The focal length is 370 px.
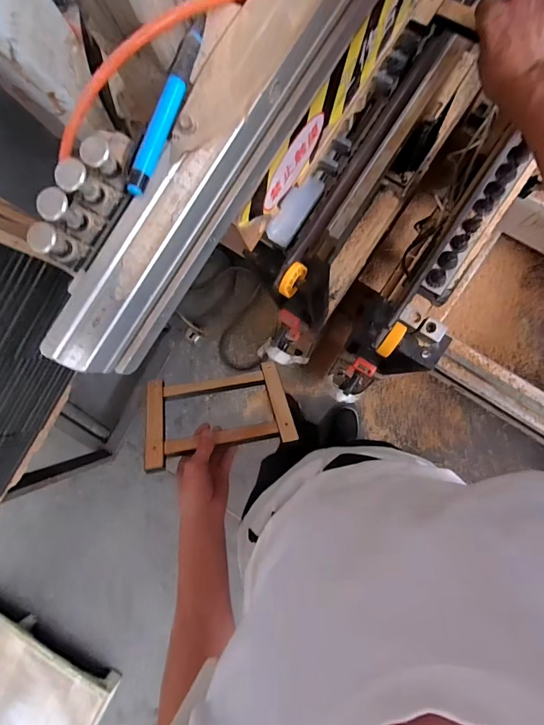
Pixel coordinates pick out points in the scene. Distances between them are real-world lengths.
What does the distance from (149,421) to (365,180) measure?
1.791 ft

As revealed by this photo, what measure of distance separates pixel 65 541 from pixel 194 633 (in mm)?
1752

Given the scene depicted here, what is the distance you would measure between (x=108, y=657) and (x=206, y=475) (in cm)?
187.3

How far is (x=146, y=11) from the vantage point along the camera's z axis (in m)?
0.216

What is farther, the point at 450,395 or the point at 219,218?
the point at 450,395

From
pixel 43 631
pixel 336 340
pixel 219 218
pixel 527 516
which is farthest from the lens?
pixel 43 631

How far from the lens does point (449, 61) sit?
648mm

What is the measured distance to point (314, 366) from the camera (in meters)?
1.479

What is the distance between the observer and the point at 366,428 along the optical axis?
1475 millimetres

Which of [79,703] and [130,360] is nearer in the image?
[130,360]

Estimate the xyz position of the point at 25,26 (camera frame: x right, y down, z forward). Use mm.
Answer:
(-405, -553, 606)

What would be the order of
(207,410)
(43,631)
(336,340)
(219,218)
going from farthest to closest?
(43,631)
(207,410)
(336,340)
(219,218)

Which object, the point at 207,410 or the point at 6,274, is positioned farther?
the point at 207,410

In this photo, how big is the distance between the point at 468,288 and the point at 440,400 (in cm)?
45.4

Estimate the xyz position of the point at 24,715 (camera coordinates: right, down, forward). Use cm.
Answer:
(-114.9, 164.5, 173.2)

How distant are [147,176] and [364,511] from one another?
303mm

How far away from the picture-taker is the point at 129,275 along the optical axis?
0.842 feet

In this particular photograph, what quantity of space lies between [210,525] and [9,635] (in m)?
2.009

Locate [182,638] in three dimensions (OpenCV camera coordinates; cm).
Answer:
(-10.6, 32.6, 43.6)

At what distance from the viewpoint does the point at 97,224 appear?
249mm

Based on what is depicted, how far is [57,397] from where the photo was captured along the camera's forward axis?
0.876 metres

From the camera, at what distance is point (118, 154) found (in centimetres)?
25.0

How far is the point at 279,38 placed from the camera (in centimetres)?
24.2
